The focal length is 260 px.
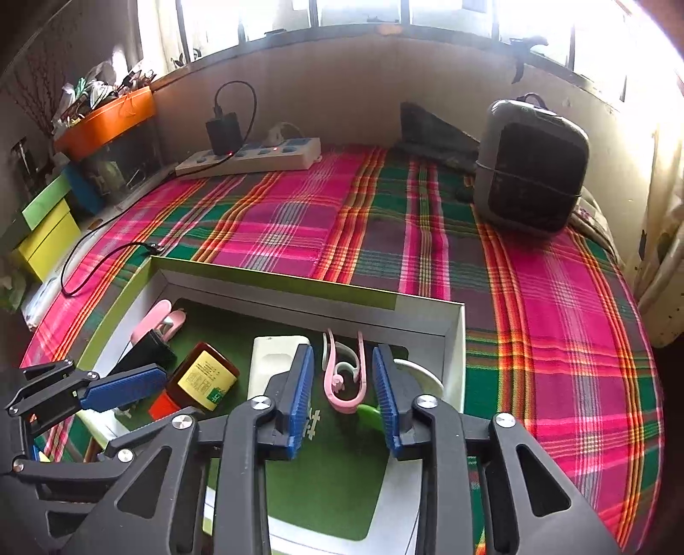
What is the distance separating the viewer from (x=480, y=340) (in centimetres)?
15.7

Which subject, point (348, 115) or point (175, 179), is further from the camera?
point (175, 179)

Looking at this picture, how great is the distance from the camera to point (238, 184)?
1.089ft

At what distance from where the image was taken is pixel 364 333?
0.532 ft

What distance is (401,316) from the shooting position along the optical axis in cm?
15.0

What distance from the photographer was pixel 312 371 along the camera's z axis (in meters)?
0.105

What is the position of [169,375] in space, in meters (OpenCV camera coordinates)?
(-0.119, 0.062, 0.147)

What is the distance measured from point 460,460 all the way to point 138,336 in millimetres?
196

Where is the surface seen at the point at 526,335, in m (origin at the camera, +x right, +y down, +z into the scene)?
(0.136, 0.036, 0.154)

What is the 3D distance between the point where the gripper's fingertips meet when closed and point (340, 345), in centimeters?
1.5

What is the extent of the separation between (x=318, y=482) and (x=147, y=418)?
0.122 metres

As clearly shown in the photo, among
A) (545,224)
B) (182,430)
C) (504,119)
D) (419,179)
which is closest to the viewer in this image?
(182,430)

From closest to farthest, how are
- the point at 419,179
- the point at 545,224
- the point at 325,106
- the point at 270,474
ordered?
1. the point at 270,474
2. the point at 545,224
3. the point at 419,179
4. the point at 325,106

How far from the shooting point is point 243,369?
15.2cm

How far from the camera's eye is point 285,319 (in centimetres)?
17.4

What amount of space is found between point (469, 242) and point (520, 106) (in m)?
0.145

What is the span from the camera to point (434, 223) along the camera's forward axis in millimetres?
243

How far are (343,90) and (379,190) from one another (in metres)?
0.206

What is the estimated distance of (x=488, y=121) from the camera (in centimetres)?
18.1

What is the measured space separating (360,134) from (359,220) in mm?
233

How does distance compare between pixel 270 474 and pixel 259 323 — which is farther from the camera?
pixel 259 323

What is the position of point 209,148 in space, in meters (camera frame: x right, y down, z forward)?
(-0.275, -0.290, 0.448)

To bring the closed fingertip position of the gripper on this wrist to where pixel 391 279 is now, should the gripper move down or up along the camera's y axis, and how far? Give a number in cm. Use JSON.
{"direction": "up", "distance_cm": 4.2}

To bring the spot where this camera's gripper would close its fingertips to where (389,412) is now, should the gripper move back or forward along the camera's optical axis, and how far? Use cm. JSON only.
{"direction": "back", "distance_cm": 5.1}

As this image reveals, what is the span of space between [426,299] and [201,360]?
0.126m

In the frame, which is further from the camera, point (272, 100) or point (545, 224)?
point (272, 100)

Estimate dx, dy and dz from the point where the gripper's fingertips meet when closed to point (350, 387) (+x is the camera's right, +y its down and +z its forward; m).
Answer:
(0.004, 0.018, 0.005)
